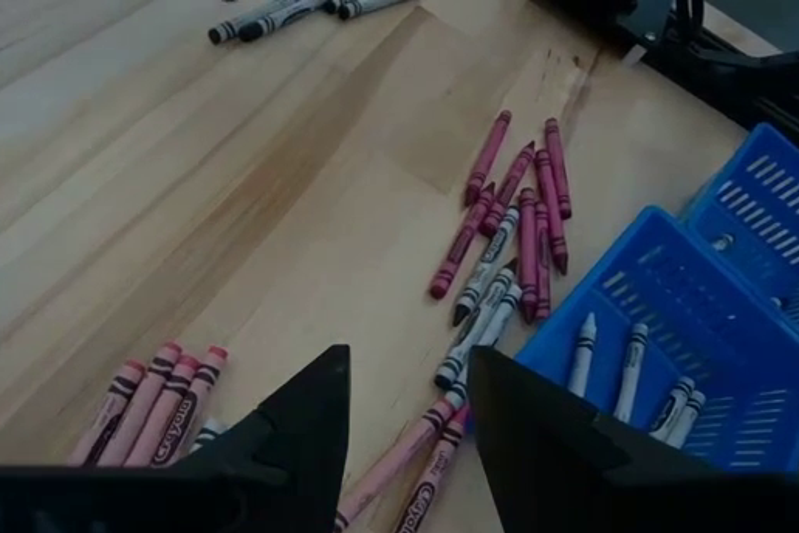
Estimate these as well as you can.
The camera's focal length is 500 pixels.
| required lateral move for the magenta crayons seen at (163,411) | left |
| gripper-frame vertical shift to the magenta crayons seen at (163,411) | down: 6cm |
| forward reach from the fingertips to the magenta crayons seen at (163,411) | 7cm |
